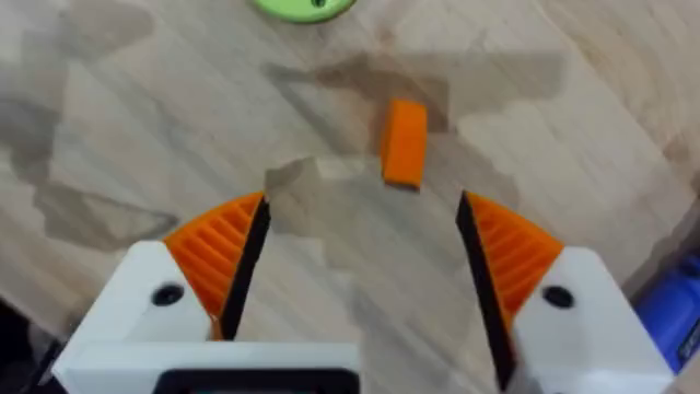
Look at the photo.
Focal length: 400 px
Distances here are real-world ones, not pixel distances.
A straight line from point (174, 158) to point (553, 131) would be twenty-eight centimetres long.
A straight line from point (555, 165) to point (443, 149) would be eight centimetres long.
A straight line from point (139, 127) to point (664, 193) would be thirty-nine centimetres long.
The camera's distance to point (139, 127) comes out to thirty centimetres.
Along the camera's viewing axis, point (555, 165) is twenty-nine centimetres out.
